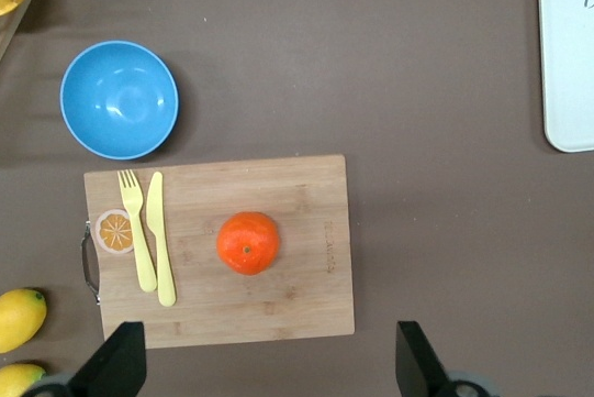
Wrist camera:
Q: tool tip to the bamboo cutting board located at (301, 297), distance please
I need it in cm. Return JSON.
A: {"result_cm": 39.3}
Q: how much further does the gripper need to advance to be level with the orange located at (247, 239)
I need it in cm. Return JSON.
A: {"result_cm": 31.2}
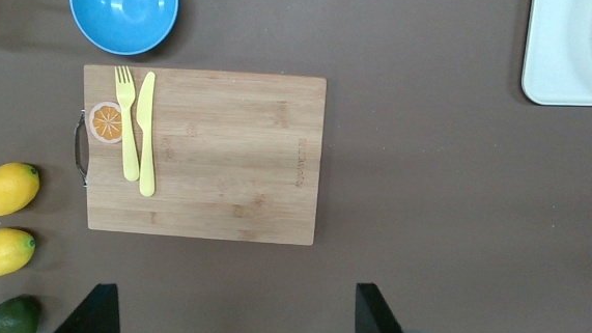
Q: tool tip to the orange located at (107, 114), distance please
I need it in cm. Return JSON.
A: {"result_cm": 43.7}
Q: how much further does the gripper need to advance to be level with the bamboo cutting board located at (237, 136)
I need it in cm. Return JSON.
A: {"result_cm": 38.4}
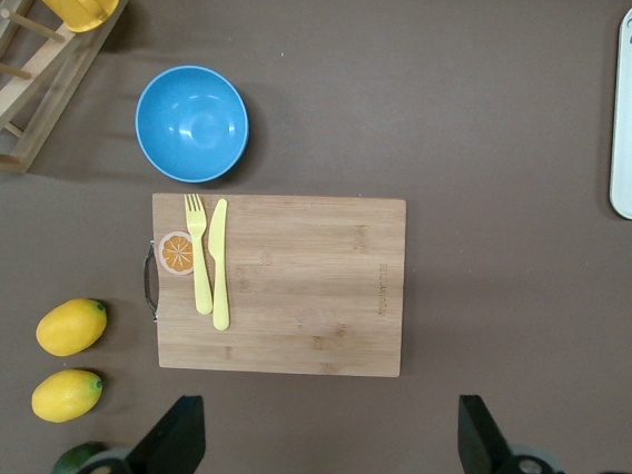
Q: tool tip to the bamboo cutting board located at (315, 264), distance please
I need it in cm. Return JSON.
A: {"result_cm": 39.4}
